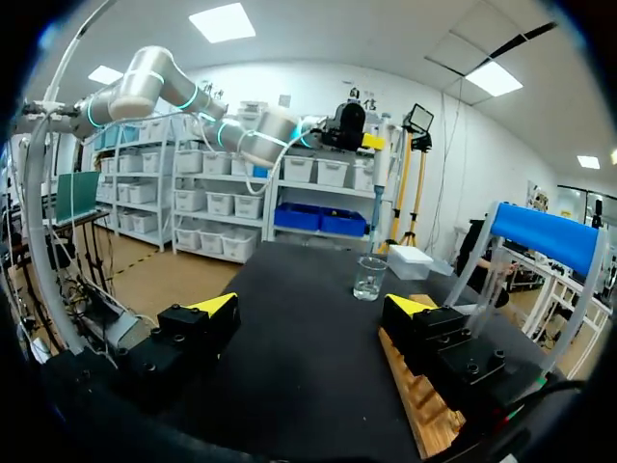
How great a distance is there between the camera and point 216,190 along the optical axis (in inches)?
92.67

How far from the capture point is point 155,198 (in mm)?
2267

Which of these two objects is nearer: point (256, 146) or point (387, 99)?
point (256, 146)

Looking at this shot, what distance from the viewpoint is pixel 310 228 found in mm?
1864

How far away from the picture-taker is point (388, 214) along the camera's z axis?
88.11 inches

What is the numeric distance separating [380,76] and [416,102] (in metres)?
0.586

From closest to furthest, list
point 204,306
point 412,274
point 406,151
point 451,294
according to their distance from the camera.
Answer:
point 204,306 → point 451,294 → point 412,274 → point 406,151

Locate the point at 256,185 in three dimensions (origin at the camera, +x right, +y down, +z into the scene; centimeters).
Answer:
(-64.6, -46.4, 227.4)

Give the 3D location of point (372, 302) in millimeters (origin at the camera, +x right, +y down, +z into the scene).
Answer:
(131, 168, 410)

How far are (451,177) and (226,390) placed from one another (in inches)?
117.70

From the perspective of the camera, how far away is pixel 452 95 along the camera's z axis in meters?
1.934

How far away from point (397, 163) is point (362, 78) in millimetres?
1320

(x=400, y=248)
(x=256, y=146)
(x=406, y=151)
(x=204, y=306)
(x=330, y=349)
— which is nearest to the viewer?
(x=204, y=306)

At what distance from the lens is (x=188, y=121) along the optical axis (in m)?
1.762

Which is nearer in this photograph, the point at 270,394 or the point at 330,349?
the point at 270,394

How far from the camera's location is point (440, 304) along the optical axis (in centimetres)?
39.5

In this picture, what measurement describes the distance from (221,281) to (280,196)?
1.084 metres

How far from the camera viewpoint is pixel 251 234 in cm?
213.2

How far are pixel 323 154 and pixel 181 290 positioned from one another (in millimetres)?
1979

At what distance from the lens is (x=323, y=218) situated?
1.823 metres

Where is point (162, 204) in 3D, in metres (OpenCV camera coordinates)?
(-1.865, -0.269, 2.020)

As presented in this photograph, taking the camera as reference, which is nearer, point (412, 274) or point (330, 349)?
point (330, 349)

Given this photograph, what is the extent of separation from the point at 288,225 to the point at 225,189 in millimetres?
1090
